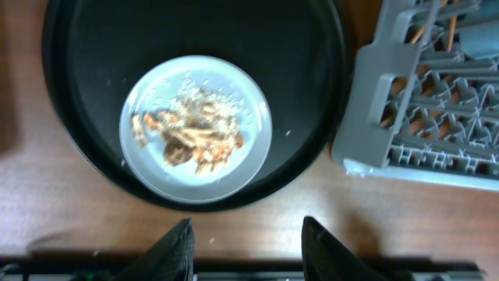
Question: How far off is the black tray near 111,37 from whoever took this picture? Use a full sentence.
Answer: Along the camera's viewing axis, the black tray near 111,37 is 29.2 cm out.

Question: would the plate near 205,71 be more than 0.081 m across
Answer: yes

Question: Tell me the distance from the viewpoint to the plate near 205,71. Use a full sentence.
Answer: Measured from the camera, the plate near 205,71 is 31.4 cm away.

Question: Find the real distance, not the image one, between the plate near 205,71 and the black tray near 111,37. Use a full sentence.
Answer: The vector from the plate near 205,71 to the black tray near 111,37 has a length of 11.3 cm.

